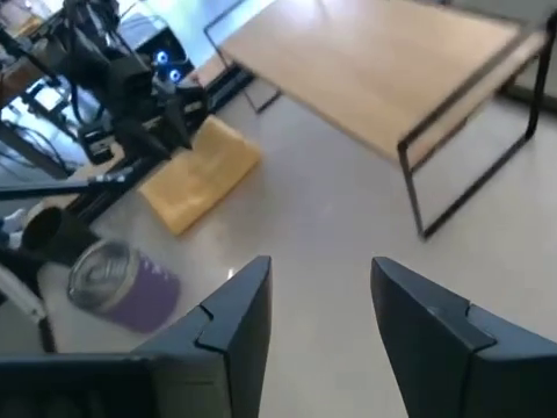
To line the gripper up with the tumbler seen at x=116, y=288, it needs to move 23.2 centimeters to the left.
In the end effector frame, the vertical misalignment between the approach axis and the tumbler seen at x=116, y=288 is 19.9 centimeters down.
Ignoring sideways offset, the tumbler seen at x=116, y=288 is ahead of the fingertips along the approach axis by 30.2 centimeters.
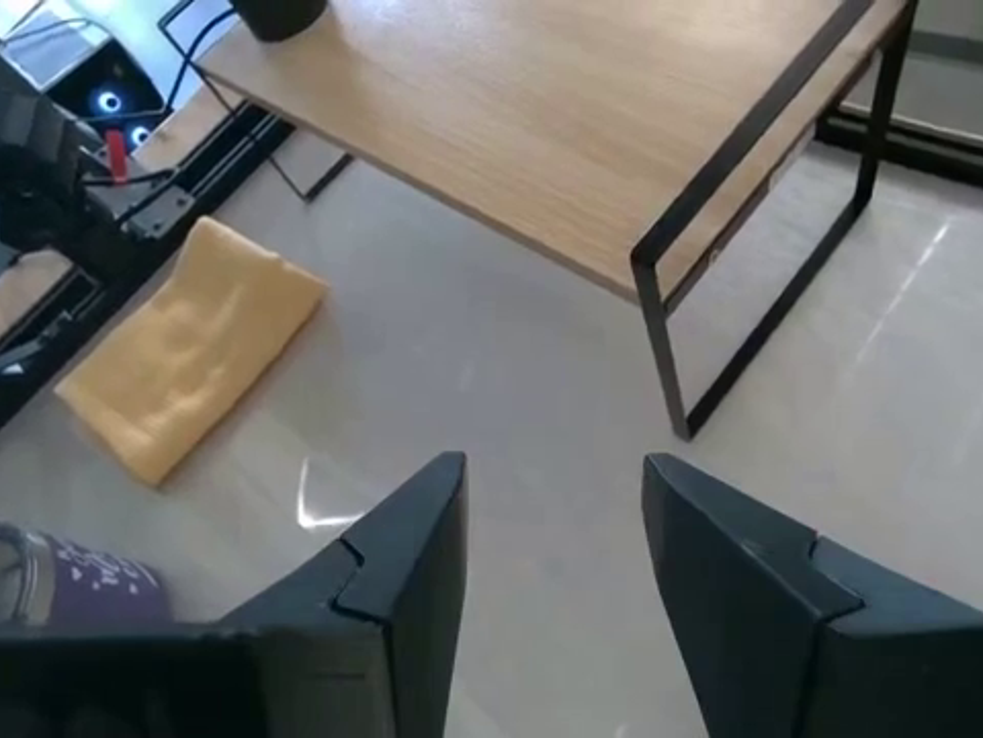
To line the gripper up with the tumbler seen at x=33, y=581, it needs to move 26.7 centimeters to the left.
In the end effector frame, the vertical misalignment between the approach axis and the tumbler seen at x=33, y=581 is 17.5 centimeters down.
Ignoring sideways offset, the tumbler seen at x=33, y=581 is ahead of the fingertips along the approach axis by 19.5 centimeters.
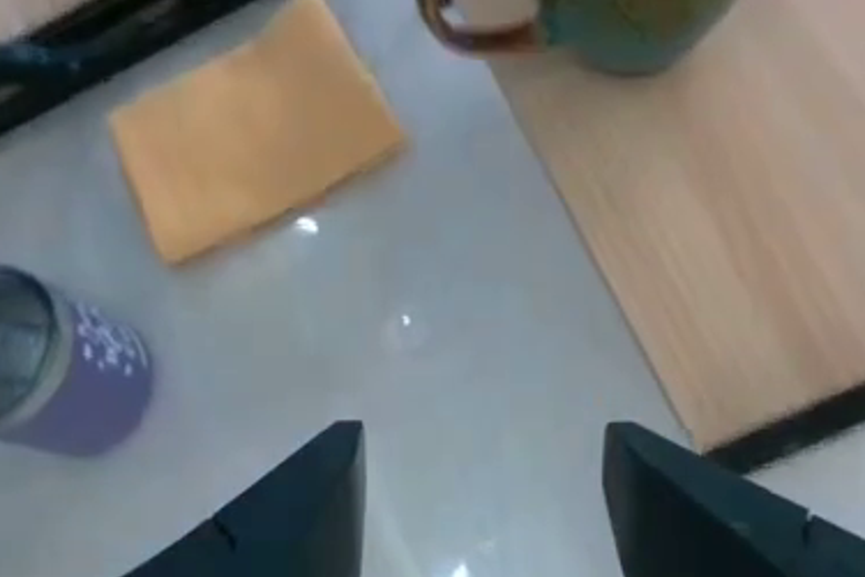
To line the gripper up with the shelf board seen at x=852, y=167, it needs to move 16.5 centimeters to the right.
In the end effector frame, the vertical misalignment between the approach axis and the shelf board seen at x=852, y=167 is 0.8 centimeters up.
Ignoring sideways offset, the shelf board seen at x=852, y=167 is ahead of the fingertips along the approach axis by 22.4 centimeters.
